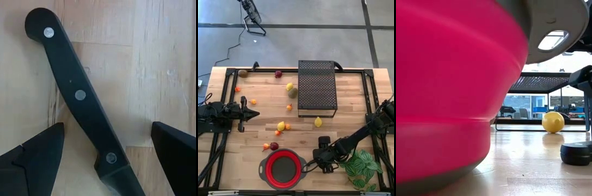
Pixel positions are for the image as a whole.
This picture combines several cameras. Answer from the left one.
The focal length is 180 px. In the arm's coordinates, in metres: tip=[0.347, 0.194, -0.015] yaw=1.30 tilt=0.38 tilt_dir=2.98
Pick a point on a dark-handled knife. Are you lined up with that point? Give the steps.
Dark-handled knife: pixel (79, 98)
Going straight down, the gripper lands at: (112, 128)
Error right in the image: about -0.018 m
Error up in the image: about 0.019 m
Image right, in the arm's axes = (cos(yaw), sin(yaw)) = (cos(1.30), sin(1.30)) = (0.267, 0.964)
Image up, in the arm's axes = (-sin(yaw), cos(yaw)) = (-0.964, 0.267)
Move = error right * image right + error up * image up = -0.018 * (0.267, 0.964) + 0.019 * (-0.964, 0.267) = (-0.023, -0.012) m
New position = tip + move = (0.347, 0.194) + (-0.023, -0.012) = (0.324, 0.182) m
Distance to move = sqrt((-0.023)^2 + (-0.012)^2) = 0.026 m
Lined up (within 0.02 m)? 0.026 >= 0.02, so no
